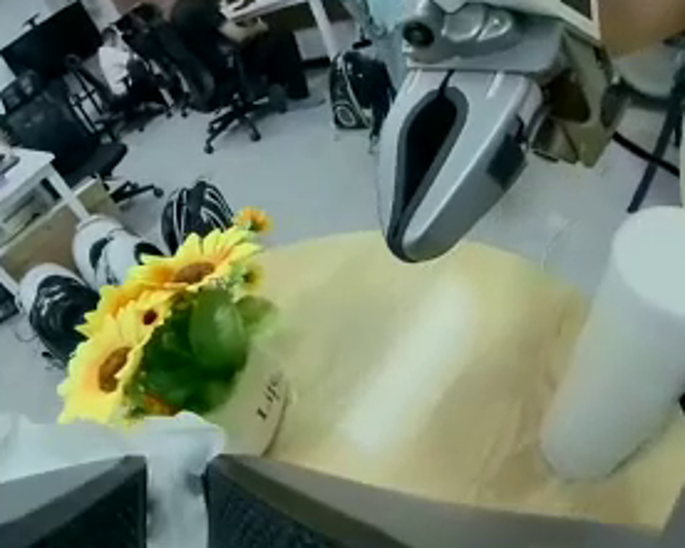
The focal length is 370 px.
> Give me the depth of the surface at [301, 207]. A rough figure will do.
Approx. 1.8 metres
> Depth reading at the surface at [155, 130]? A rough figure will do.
Approx. 3.1 metres
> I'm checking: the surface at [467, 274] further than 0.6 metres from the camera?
No
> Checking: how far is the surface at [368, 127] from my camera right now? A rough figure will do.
Approx. 2.1 metres
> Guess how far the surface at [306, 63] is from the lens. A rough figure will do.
Approx. 3.0 metres
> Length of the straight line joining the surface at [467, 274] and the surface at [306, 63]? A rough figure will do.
Approx. 3.1 metres
